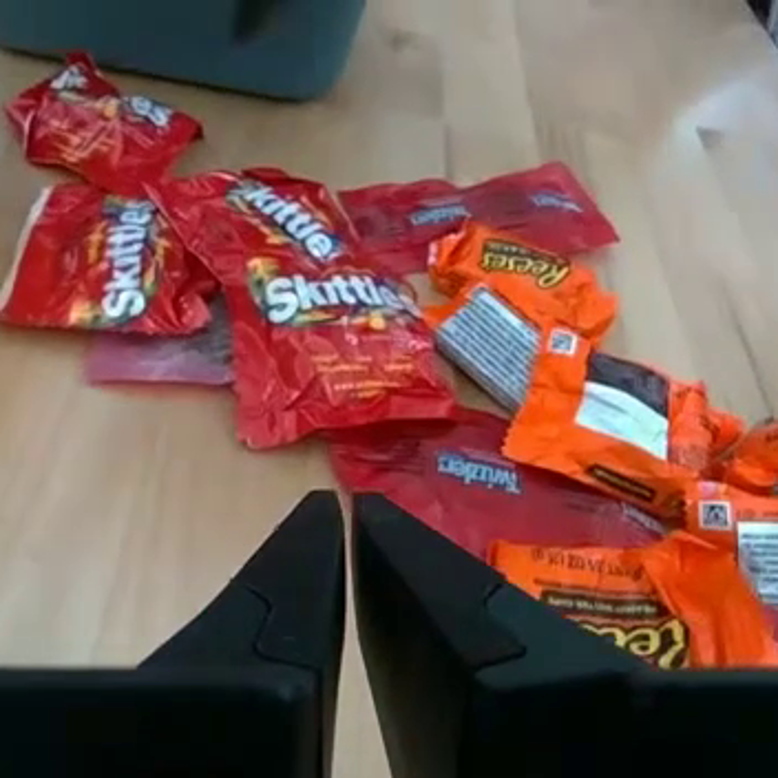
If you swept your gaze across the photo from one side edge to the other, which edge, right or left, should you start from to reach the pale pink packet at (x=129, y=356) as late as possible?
right
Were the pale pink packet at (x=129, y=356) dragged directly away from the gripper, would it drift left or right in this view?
left
